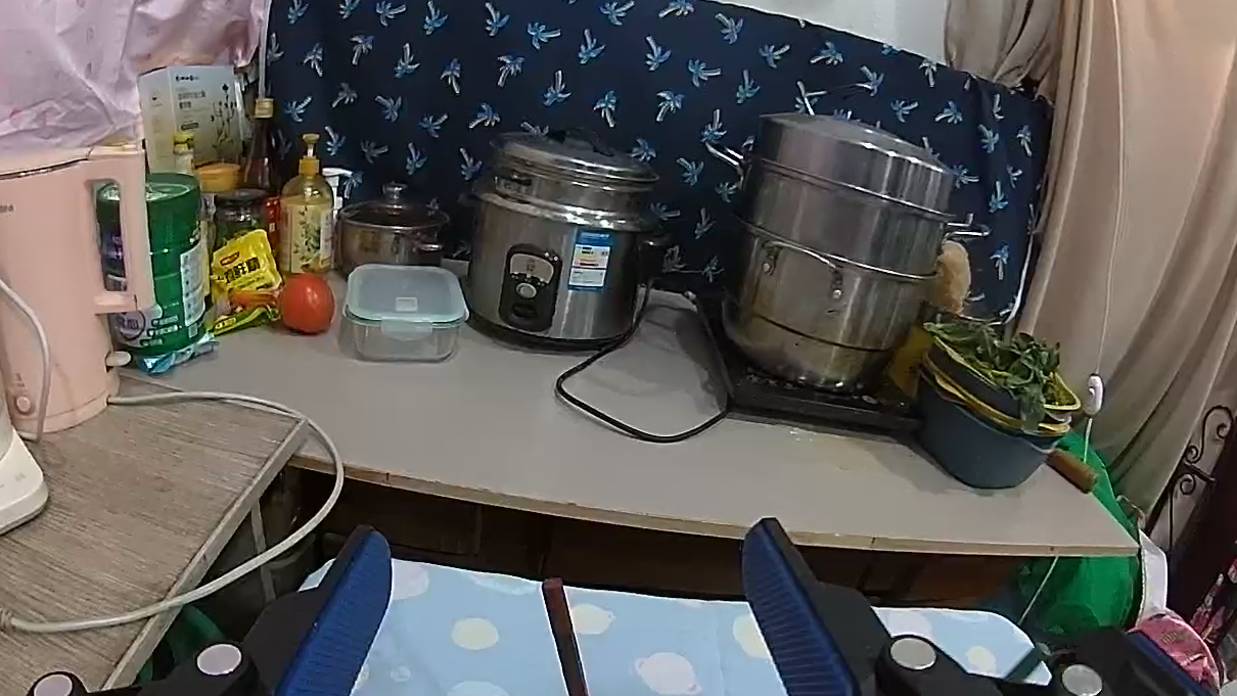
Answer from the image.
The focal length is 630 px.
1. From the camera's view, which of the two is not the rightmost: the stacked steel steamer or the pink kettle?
the pink kettle
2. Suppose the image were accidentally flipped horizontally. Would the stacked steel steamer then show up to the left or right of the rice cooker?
left
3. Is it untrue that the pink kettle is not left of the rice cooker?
yes
